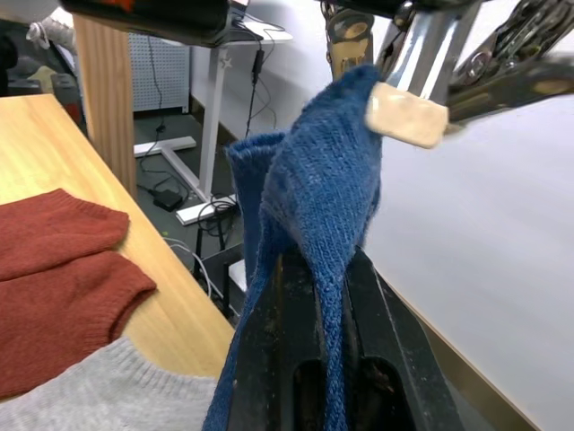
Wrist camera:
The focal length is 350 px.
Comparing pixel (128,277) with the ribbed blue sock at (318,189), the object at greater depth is pixel (128,277).
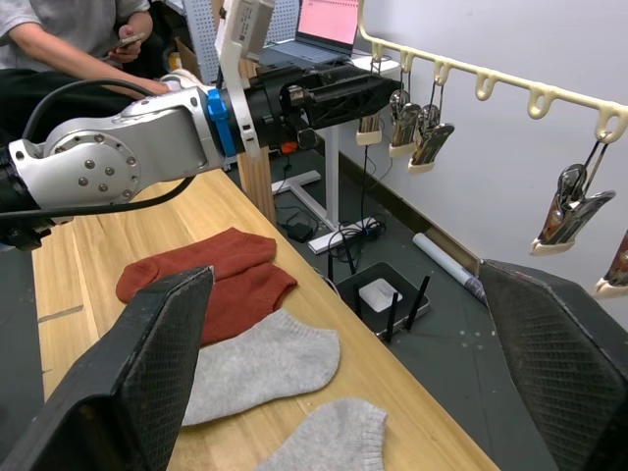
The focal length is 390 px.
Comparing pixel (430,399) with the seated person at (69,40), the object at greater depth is the seated person at (69,40).
